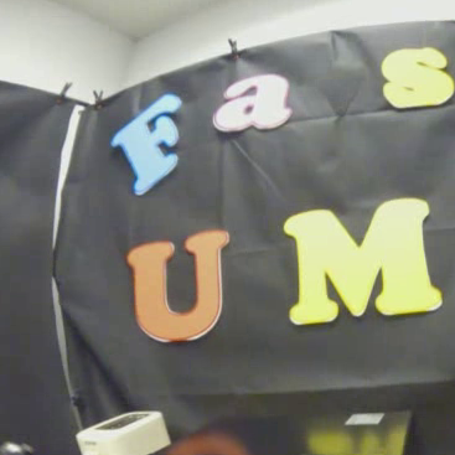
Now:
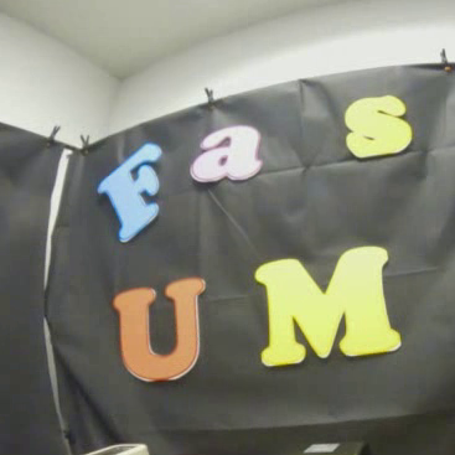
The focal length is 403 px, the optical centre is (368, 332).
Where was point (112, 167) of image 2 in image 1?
[127, 120]
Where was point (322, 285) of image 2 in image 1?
[357, 239]
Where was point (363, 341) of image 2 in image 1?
[401, 299]
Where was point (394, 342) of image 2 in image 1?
[435, 301]
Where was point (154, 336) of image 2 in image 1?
[172, 293]
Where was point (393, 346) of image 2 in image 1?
[434, 305]
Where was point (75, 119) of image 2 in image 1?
[87, 77]
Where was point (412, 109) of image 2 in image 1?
[453, 63]
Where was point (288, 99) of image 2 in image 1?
[319, 49]
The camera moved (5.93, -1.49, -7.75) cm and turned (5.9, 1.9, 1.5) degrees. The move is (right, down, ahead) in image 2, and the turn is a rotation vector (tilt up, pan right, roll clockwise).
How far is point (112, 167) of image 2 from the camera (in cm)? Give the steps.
Match in image 1: (127, 120)
Lens distortion: too large to triangulate
Depth ≈ 120.6 cm
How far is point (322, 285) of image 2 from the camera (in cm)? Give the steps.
Match in image 1: (357, 239)
Lens distortion: too large to triangulate
Depth ≈ 106.9 cm
